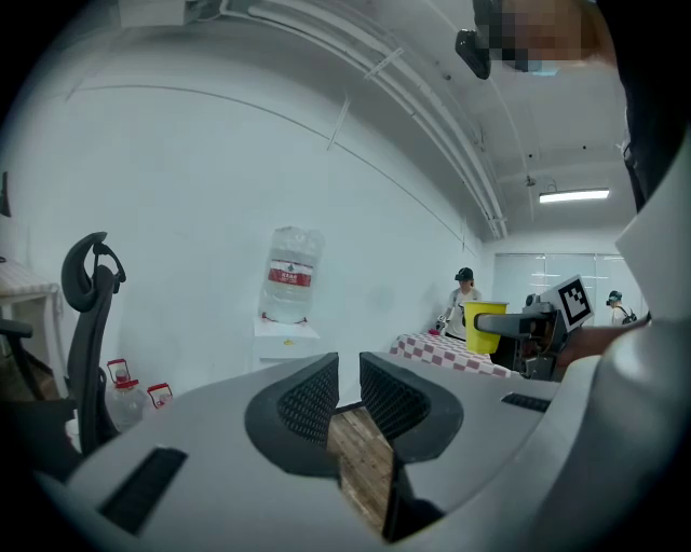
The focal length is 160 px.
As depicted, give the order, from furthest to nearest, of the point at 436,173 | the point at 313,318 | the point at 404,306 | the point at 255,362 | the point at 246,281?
the point at 436,173, the point at 404,306, the point at 313,318, the point at 246,281, the point at 255,362

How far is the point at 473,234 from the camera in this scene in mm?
2616

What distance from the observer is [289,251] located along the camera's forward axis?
67.1 centimetres

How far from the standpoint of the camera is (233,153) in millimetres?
671

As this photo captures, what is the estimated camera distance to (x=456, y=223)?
212.7 cm

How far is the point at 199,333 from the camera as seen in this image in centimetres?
64.1

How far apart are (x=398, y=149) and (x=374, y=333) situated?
1813mm

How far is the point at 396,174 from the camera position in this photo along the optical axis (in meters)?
1.366

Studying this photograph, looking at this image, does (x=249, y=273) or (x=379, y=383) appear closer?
(x=379, y=383)

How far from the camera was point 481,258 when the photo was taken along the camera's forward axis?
2927mm

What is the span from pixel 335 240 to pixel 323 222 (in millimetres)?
142

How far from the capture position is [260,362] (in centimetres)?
58.1

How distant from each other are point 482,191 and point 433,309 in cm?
185.9

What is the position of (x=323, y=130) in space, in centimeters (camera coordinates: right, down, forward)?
(-16.4, -105.3, 93.9)

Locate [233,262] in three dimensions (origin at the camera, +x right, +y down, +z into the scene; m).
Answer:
(-0.575, -0.071, 0.737)

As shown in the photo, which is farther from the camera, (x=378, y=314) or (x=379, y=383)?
(x=378, y=314)

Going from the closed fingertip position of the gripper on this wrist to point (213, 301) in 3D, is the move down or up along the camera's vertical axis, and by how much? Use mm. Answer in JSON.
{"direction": "down", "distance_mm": 73}

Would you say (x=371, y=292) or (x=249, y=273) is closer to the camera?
(x=249, y=273)

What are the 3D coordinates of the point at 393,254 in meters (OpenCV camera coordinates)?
(0.406, -0.184, 1.358)

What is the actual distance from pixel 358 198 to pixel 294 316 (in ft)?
3.061

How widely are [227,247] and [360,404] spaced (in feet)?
5.175

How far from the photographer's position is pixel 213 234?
0.672 m

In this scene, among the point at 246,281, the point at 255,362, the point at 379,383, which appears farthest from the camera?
the point at 246,281

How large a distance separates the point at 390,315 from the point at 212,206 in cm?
145.6

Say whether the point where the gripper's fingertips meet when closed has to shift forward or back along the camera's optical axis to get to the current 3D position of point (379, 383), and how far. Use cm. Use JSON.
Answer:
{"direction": "back", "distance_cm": 3.1}

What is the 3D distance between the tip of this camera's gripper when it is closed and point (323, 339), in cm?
100.0

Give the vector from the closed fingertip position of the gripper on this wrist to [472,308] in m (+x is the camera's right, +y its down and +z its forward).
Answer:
(0.188, -0.003, 0.104)
